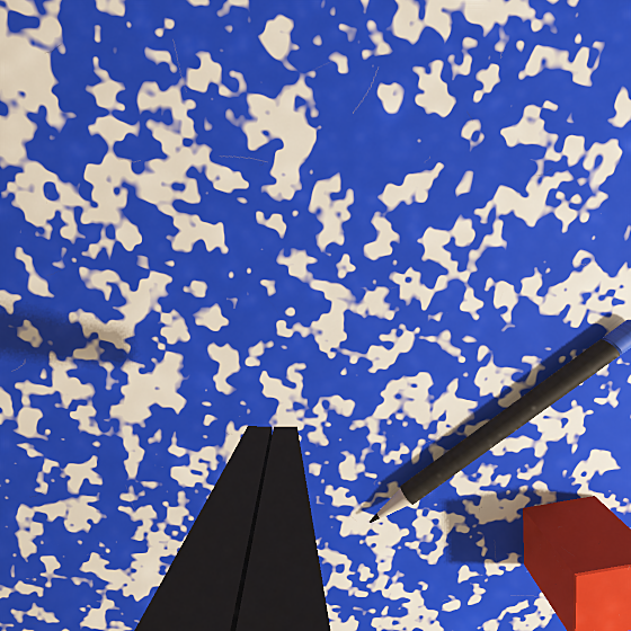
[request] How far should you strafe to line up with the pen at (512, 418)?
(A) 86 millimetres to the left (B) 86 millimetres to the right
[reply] B
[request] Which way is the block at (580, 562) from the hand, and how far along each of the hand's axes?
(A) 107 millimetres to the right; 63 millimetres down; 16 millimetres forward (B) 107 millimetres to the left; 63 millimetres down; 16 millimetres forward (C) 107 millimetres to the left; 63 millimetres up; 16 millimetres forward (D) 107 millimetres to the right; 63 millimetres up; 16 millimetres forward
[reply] A
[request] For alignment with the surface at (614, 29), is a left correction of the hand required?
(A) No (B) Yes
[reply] A
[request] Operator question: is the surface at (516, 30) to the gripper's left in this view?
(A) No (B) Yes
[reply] A
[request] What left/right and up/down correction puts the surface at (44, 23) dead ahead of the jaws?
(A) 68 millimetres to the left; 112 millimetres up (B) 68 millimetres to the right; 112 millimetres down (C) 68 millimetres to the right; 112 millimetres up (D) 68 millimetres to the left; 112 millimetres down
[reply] A
